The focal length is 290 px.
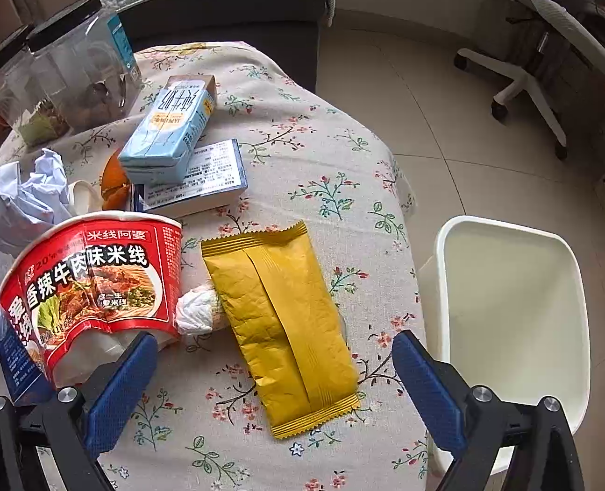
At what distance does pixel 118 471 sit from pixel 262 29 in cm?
66.4

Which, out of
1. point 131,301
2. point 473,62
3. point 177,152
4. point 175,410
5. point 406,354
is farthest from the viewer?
point 473,62

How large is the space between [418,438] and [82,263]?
0.788 ft

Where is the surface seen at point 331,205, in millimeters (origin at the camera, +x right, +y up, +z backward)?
(23, 32, -227)

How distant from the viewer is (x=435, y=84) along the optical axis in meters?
0.78

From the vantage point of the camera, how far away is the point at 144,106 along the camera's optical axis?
0.27 meters

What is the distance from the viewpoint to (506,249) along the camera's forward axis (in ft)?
0.80

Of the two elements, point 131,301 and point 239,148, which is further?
point 239,148

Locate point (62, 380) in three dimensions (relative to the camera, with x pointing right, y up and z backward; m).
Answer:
(-0.127, -0.072, -0.101)

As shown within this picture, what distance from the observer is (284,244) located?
19.1 cm

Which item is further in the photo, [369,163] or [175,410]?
[369,163]

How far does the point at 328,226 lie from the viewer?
8.60 inches

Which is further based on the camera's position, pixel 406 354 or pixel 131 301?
pixel 131 301

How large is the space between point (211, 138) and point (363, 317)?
0.693 ft

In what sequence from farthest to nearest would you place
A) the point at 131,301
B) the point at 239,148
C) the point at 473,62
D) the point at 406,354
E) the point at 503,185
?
1. the point at 473,62
2. the point at 503,185
3. the point at 239,148
4. the point at 131,301
5. the point at 406,354

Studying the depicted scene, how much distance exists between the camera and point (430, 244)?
1.715 feet

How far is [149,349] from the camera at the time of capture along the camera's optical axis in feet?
0.32

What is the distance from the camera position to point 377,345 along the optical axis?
0.18 meters

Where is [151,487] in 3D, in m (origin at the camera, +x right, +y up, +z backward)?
(-0.100, -0.168, -0.125)

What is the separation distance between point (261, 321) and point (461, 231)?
0.622 ft

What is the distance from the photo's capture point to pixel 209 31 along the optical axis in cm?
42.9

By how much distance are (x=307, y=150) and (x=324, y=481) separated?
0.26 metres

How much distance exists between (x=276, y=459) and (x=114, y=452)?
0.390ft
